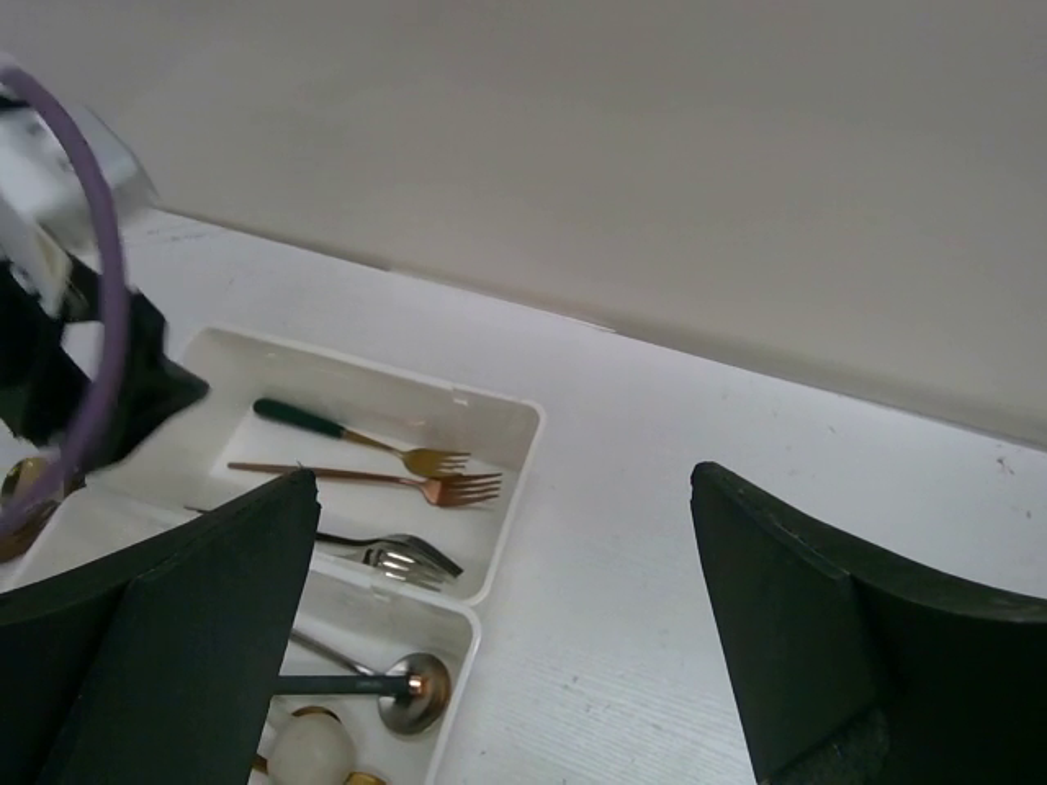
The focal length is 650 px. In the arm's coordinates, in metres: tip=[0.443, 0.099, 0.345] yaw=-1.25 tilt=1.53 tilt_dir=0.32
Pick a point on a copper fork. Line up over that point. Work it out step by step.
Copper fork: pixel (460, 489)
Where the gripper would land: (519, 736)
Error right in the image ≈ -0.044 m
Error up in the image ≈ 0.166 m
Image right, in the arm's axes = (cos(yaw), sin(yaw)) = (cos(-1.25), sin(-1.25)) = (0.315, -0.949)
Image up, in the arm's axes = (-sin(yaw), cos(yaw)) = (0.949, 0.315)
Move = error right * image right + error up * image up = -0.044 * (0.315, -0.949) + 0.166 * (0.949, 0.315) = (0.144, 0.094) m
Target = tip + move = (0.443, 0.099) + (0.144, 0.094) = (0.587, 0.193) m
Distance to move = sqrt(0.144^2 + 0.094^2) = 0.172 m
Lined up already (within 0.02 m)? 0.172 >= 0.02, so no
